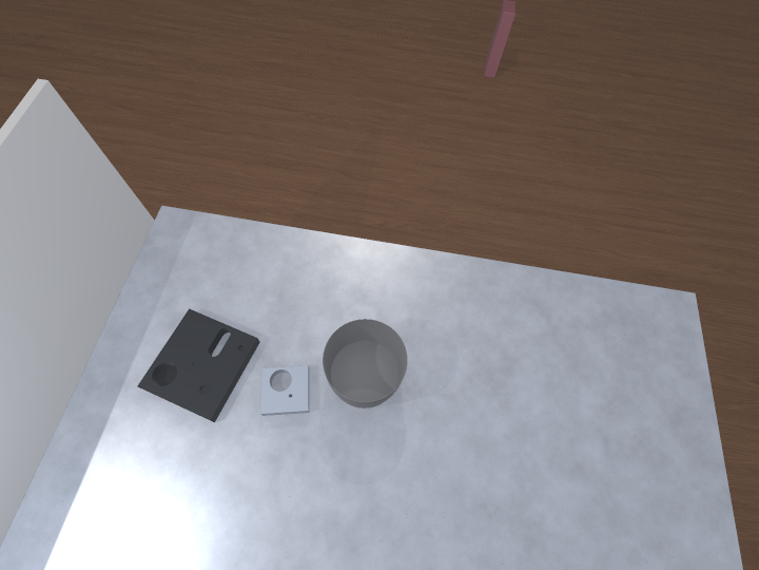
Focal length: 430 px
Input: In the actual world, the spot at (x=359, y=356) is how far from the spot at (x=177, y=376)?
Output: 385 mm
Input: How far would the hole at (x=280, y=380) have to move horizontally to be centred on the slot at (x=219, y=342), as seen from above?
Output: 162 mm
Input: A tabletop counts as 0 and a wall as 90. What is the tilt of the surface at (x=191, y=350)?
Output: 0°
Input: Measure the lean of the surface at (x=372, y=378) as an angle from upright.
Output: 90°
